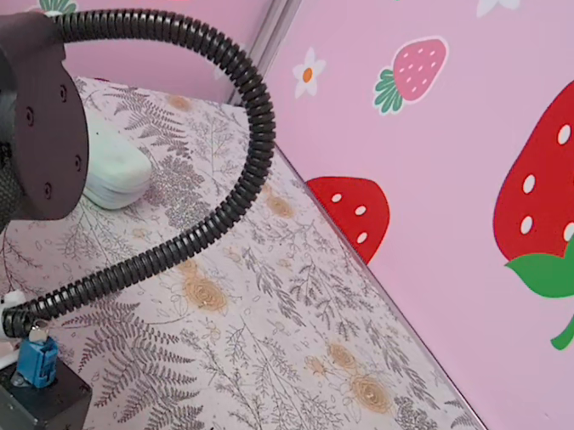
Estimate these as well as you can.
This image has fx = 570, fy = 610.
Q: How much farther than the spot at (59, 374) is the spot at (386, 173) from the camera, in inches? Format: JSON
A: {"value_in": 21.3}
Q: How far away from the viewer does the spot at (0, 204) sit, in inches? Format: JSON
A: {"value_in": 7.6}
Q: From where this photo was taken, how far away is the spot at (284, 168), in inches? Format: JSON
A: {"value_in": 32.1}
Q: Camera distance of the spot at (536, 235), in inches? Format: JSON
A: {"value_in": 24.3}
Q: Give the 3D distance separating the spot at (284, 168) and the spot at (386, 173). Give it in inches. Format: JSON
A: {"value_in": 5.4}
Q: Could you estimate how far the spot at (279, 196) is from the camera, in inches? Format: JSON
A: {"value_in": 29.3}
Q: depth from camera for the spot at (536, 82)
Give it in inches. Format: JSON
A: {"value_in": 25.1}
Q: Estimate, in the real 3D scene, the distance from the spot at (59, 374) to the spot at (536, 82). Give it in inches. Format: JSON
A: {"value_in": 21.9}
